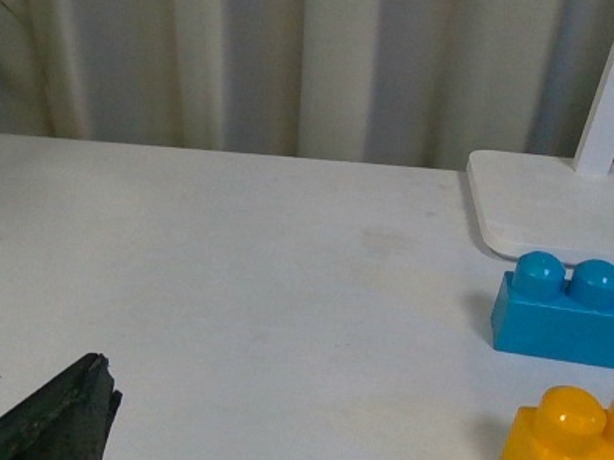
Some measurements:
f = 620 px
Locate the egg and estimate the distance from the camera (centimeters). I'd need a view that shows the egg, and this one doesn't.
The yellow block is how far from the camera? ~25.8 centimeters
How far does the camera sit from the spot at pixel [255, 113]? ~67.5 centimeters
